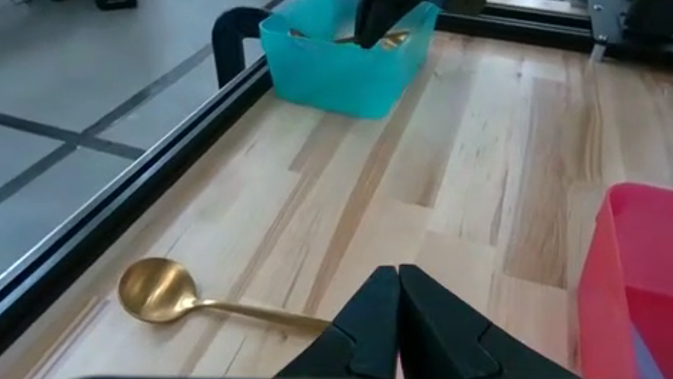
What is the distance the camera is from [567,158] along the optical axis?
0.372m

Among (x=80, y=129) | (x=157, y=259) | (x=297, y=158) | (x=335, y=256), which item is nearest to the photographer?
(x=157, y=259)

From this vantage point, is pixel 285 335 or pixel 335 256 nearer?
pixel 285 335

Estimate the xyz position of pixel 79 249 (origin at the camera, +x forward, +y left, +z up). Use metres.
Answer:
(0.279, 0.152, -0.036)

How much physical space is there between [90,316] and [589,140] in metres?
0.395

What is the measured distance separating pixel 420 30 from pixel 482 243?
22.1 cm

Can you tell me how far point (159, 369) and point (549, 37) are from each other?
20.97 inches

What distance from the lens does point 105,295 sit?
0.268m

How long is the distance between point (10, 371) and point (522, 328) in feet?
0.868

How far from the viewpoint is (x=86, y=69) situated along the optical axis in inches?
100.93

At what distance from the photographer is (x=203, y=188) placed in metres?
0.342

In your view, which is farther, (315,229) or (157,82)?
(157,82)

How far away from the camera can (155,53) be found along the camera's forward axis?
2.719 m

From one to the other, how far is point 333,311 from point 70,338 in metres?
0.139

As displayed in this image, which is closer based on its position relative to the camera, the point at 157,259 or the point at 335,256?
the point at 157,259

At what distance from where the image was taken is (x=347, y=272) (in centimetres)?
28.0

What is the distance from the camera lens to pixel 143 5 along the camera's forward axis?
333.7 centimetres

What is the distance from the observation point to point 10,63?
259.8cm

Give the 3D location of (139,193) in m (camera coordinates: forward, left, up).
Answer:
(0.319, 0.133, -0.003)

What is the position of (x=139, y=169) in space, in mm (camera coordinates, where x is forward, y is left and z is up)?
(333, 138, 14)

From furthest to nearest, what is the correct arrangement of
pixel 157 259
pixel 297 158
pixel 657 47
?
pixel 657 47, pixel 297 158, pixel 157 259

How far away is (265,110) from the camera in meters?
0.428

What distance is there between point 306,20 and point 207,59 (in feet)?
7.640
